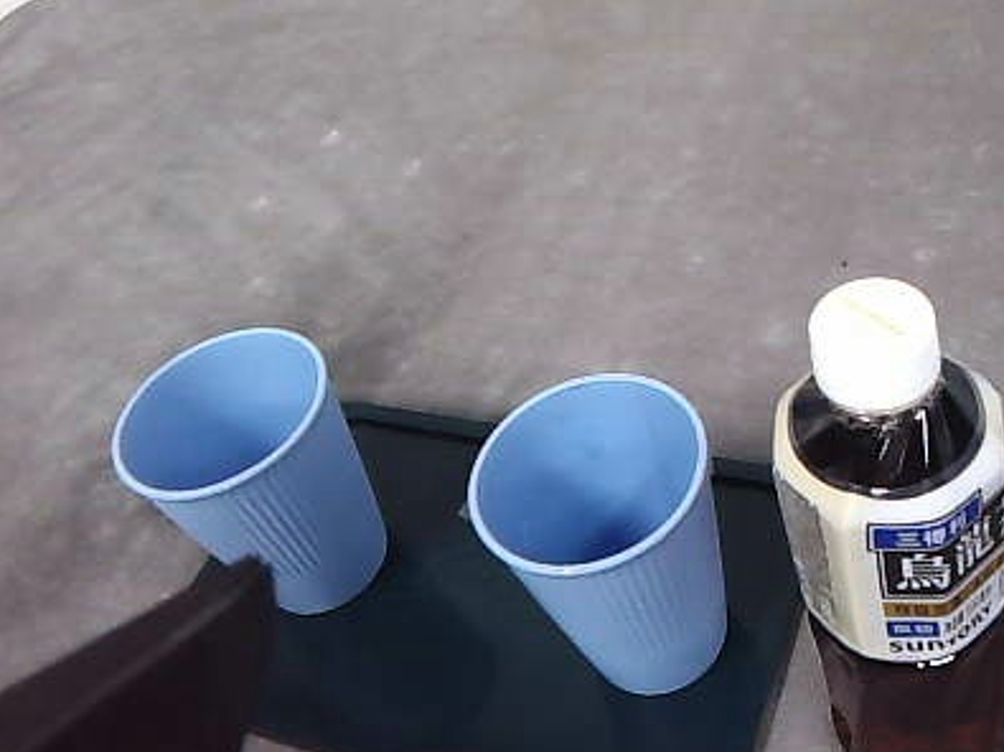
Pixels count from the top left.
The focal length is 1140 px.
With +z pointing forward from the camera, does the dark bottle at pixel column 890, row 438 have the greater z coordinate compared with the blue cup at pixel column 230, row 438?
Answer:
No.
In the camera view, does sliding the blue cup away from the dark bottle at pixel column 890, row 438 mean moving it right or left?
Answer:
Left.
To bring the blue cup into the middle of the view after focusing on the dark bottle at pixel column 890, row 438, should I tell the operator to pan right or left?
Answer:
Left.
